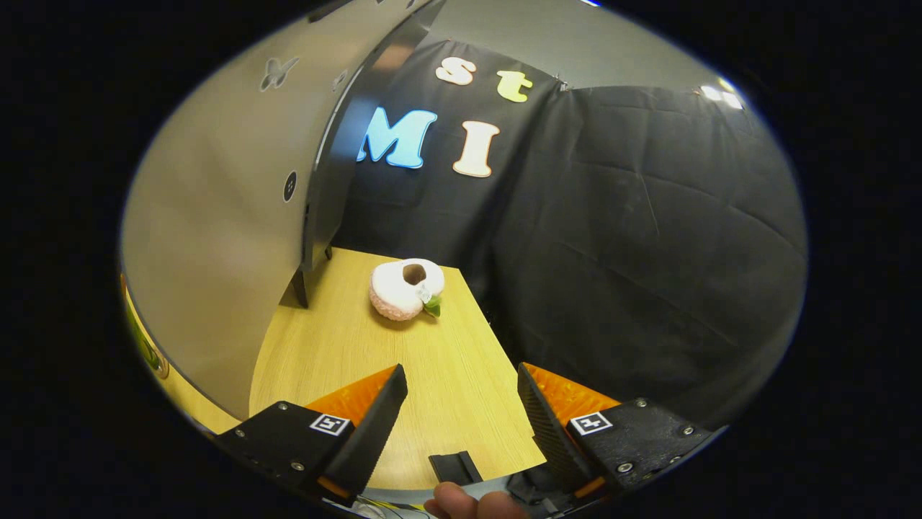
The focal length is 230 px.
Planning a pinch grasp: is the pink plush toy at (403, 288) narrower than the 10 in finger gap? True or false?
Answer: true
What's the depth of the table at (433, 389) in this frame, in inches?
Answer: Around 13.8 in.
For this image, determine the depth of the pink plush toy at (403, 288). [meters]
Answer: Somewhere near 0.459 m.
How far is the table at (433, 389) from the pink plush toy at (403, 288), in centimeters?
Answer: It's about 23.2 cm.
